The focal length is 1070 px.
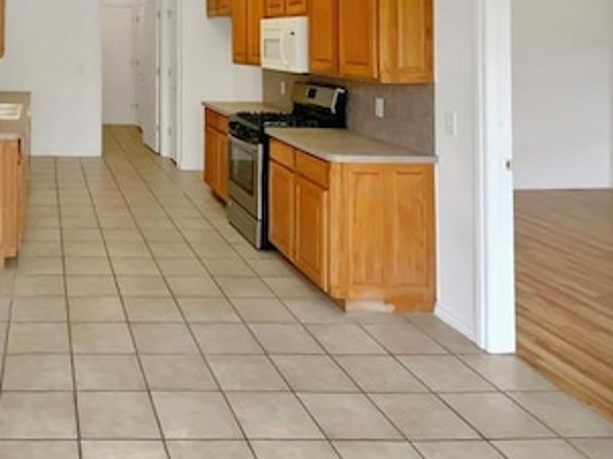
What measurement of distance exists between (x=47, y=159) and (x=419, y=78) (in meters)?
8.45

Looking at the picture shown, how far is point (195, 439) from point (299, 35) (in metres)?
4.01

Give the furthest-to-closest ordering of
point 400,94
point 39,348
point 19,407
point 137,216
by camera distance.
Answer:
point 137,216 → point 400,94 → point 39,348 → point 19,407

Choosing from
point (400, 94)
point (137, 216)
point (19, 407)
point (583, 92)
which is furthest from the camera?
point (583, 92)

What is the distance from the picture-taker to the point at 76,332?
5.32 m

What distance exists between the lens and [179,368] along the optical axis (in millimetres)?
4696

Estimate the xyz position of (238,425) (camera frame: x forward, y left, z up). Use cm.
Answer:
(395, 25, -73)

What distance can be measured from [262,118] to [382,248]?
2742 millimetres

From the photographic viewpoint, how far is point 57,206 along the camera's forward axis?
9452 millimetres

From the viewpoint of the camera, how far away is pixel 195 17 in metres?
12.0

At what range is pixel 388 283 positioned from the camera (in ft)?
19.0

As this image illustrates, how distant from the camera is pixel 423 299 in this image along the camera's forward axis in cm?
582

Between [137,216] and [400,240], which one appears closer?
[400,240]

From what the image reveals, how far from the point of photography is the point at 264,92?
10.5m

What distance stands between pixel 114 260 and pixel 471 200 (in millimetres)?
2883

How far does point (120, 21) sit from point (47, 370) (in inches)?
601

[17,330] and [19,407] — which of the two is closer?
[19,407]

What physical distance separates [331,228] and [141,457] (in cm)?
239

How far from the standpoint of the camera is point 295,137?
6835mm

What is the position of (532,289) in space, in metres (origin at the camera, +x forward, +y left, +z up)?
(6.45, -1.37, -0.36)

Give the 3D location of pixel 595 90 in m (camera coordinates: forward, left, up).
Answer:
(10.88, -2.92, 1.40)

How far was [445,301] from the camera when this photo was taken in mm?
5634

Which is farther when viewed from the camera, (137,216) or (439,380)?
(137,216)
